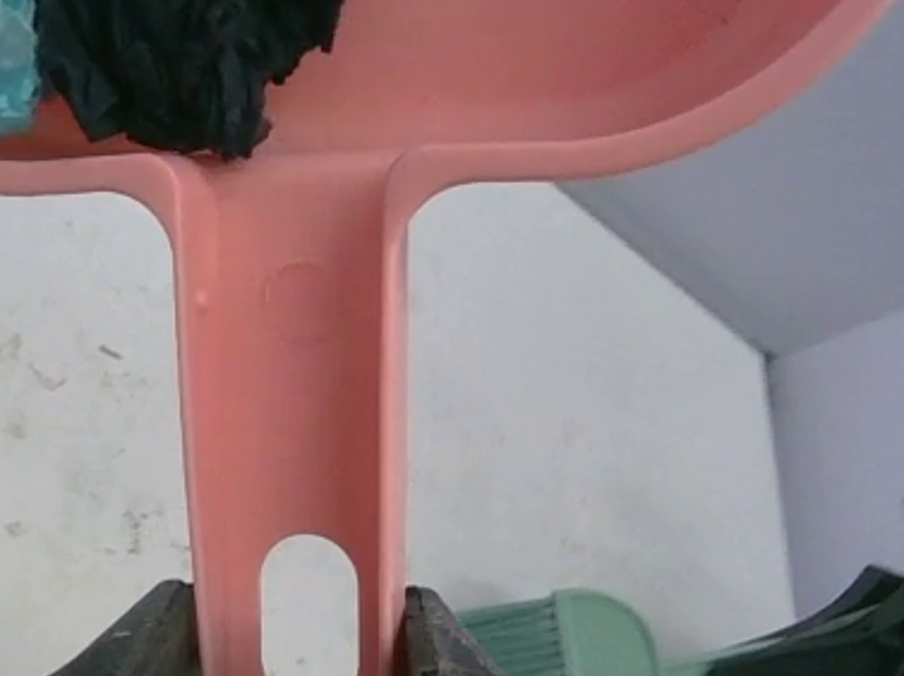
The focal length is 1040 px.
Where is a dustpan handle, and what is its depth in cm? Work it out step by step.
Location: (288, 248)
Edges: (190, 501), (400, 486)
Size in pixels = √((400 - 190)² + (501 - 486)²) = 211 px
Real size ≈ 2.5 cm
Depth = focal length · real size / size in pixels = 1040 · 2.5 / 211 = 12.3 cm
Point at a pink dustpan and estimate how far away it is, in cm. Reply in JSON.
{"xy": [571, 37], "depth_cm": 12.6}
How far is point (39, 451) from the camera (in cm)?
47.5
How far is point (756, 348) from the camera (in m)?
1.113
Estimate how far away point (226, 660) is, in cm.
10.9
